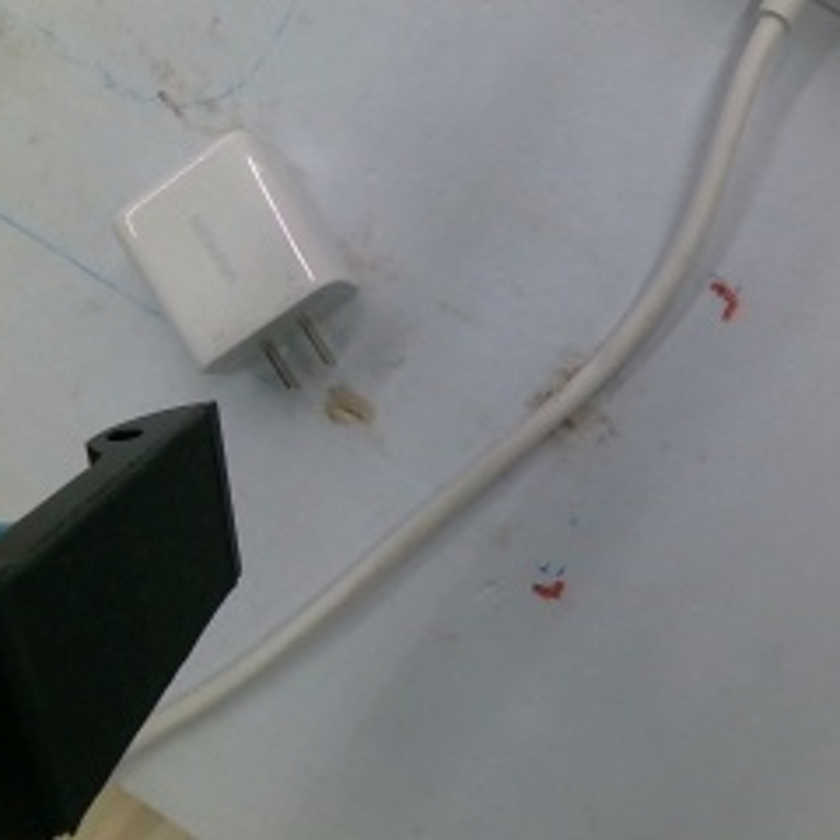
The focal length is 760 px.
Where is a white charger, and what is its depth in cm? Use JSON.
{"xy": [222, 236], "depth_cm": 19.8}
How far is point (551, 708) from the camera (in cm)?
22.4
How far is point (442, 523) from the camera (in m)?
0.22
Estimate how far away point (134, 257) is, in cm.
20.2
